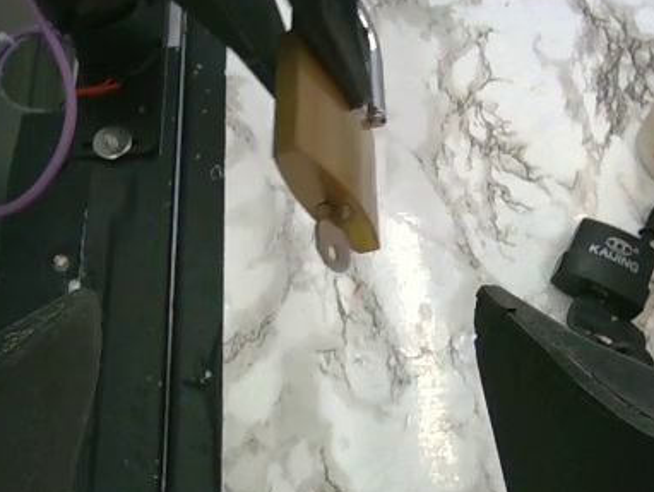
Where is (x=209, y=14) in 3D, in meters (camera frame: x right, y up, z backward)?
(-0.037, 0.072, -0.205)

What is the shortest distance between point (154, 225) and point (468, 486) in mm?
271

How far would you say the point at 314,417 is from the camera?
41.9cm

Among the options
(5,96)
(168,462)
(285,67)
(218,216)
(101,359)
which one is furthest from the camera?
(5,96)

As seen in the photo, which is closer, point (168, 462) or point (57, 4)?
point (168, 462)

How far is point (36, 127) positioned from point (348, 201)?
389 mm

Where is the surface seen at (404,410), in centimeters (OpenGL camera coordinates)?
(4.8, -10.1, -41.9)

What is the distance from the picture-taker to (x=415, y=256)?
0.464m

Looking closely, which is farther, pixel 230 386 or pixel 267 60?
pixel 230 386

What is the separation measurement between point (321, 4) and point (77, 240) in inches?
12.94

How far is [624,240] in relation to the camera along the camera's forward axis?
0.436 m

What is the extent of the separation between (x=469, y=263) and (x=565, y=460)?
367 millimetres

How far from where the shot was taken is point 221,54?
1.821 ft

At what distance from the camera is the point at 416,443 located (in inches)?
16.15

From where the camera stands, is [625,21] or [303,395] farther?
[625,21]

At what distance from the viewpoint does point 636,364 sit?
10.2 cm

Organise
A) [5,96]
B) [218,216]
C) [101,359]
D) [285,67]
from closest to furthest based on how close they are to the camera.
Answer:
1. [285,67]
2. [101,359]
3. [218,216]
4. [5,96]

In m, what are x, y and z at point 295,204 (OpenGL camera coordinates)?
(-0.023, 0.030, -0.485)

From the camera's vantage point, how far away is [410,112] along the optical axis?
20.33 inches

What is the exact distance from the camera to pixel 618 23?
55.0cm

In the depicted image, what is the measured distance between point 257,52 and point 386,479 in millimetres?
278

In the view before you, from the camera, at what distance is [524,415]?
0.117m

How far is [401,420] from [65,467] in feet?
1.020
